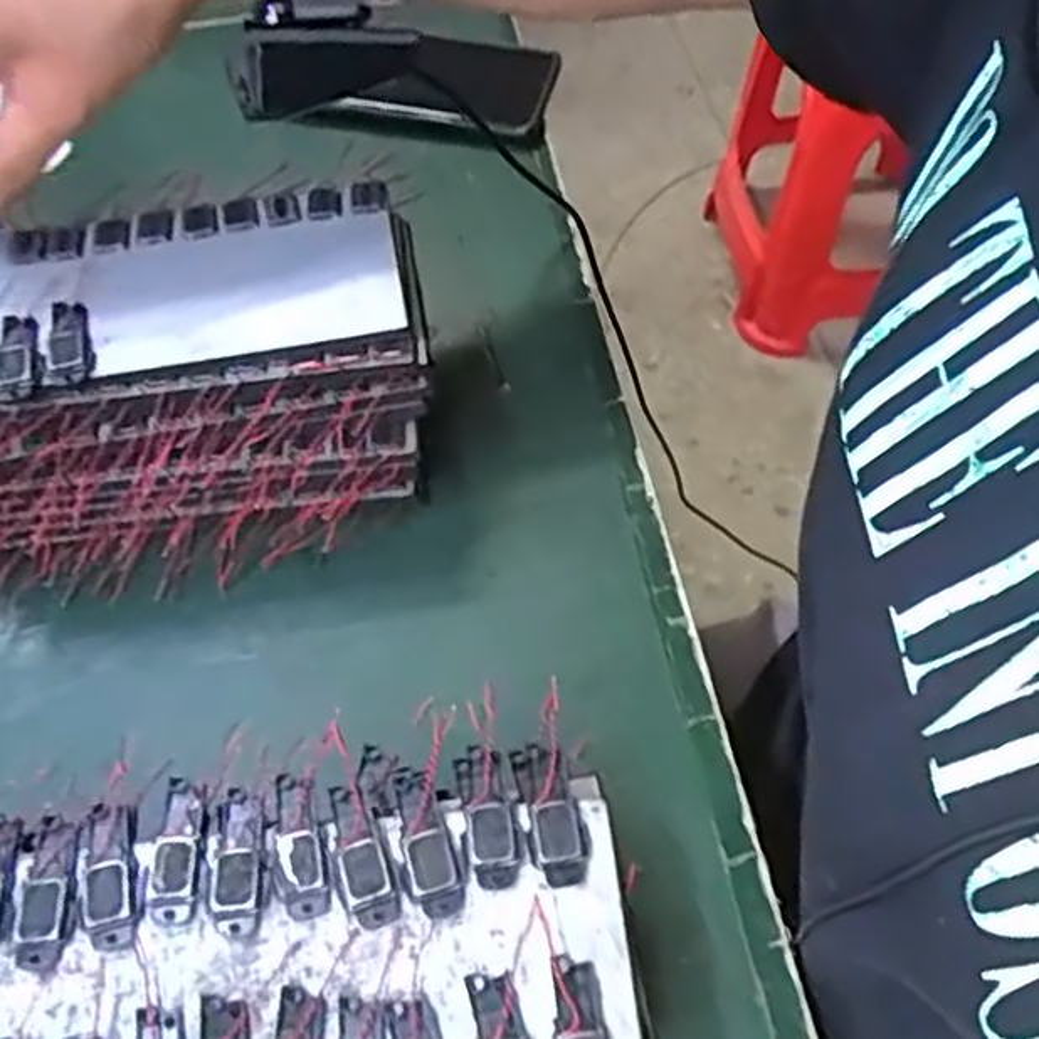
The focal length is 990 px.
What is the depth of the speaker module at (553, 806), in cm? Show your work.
Endpoints: (535, 743), (567, 887)
True size: about 4.2 cm
Size in the image = sqrt((567 - 535)^2 + (887 - 743)^2) = 148 px
Depth = focal length * true size / size in the image = 990 * 4.2 / 148 = 28.1 cm
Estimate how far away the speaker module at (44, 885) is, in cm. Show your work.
Endpoints: (55, 815), (40, 973)
True size: about 4.4 cm
Size in the image = sqrt((55 - 40)^2 + (973 - 815)^2) = 159 px
Depth = focal length * true size / size in the image = 990 * 4.4 / 159 = 27.4 cm
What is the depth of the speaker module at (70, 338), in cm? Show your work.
Endpoints: (68, 302), (68, 386)
True size: about 3.0 cm
Size in the image = 386 - 302 = 84 px
Depth = focal length * true size / size in the image = 990 * 3.0 / 84 = 35.4 cm
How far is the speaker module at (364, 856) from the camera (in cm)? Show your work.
Endpoints: (341, 787), (377, 928)
True size: about 4.0 cm
Size in the image = sqrt((377 - 341)^2 + (928 - 787)^2) = 146 px
Depth = focal length * true size / size in the image = 990 * 4.0 / 146 = 27.1 cm
